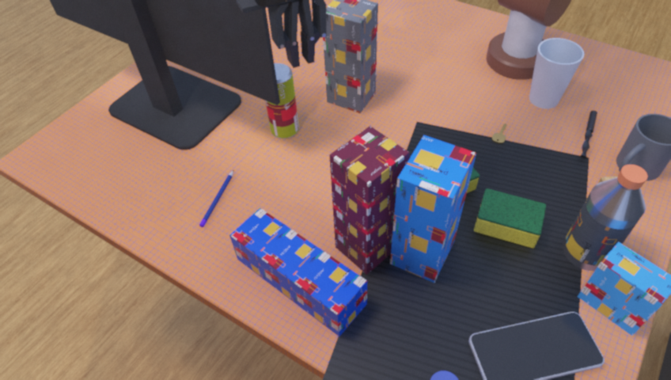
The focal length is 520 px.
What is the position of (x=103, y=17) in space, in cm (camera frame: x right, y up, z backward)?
(-41.5, 30.9, -93.1)

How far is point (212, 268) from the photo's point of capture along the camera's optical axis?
0.784m

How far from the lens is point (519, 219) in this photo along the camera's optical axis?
0.772m

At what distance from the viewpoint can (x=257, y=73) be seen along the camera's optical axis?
798 mm

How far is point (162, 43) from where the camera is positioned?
0.884 metres

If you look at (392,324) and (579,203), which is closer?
(392,324)

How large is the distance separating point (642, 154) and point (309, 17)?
0.589 metres

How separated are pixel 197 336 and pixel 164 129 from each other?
902 millimetres

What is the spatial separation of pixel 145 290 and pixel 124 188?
3.203 ft

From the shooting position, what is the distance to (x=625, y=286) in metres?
0.652

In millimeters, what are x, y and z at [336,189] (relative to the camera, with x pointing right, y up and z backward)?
(2, 1, -679)

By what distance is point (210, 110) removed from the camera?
0.996m

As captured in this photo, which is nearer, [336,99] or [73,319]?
[336,99]

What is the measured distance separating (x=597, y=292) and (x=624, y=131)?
37.8cm

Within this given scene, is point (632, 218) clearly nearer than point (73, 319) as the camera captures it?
Yes

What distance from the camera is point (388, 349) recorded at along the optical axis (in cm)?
69.4

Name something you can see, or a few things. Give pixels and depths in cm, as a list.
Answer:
- key (499, 136): 93.3 cm
- sponge (510, 218): 77.4 cm
- box (350, 53): 89.4 cm

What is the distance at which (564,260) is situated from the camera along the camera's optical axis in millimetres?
770
